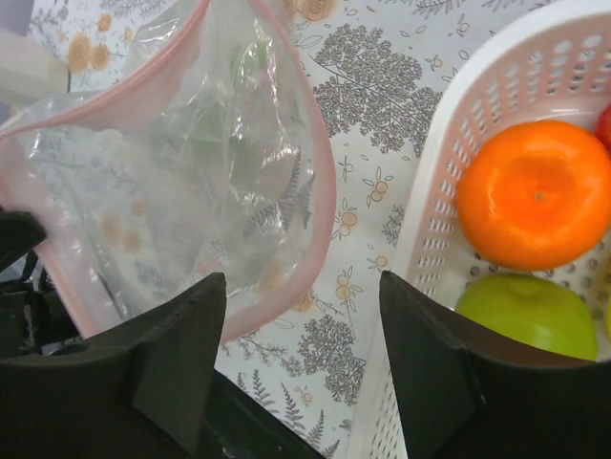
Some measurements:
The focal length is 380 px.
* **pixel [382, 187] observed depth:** 11.6 inches
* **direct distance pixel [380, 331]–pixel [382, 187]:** 5.0 inches
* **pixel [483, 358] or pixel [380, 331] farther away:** Pixel [380, 331]
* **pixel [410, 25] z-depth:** 11.0 inches
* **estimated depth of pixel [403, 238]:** 8.0 inches
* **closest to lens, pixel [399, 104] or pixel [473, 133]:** Pixel [473, 133]
